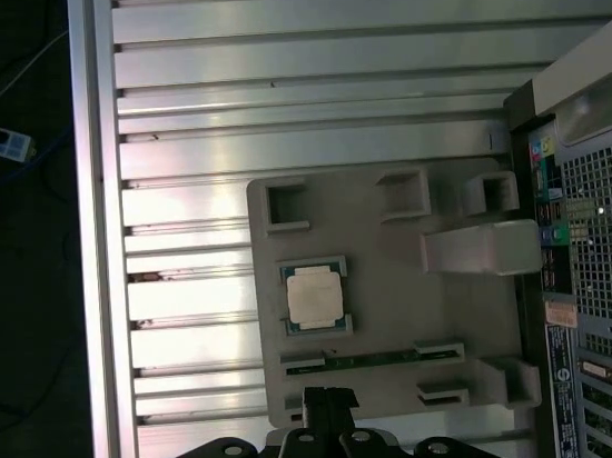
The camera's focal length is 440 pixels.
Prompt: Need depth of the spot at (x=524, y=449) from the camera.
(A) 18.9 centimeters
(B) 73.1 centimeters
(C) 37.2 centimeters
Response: C

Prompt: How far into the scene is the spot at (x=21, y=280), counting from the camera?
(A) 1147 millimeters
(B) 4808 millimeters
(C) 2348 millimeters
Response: A

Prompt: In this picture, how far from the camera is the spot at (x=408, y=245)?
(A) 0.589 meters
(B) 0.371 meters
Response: B

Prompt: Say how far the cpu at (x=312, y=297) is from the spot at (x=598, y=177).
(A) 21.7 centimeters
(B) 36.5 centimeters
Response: A

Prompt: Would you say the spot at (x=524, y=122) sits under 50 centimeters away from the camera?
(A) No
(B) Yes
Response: B

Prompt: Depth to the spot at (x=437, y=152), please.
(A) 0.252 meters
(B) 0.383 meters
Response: B

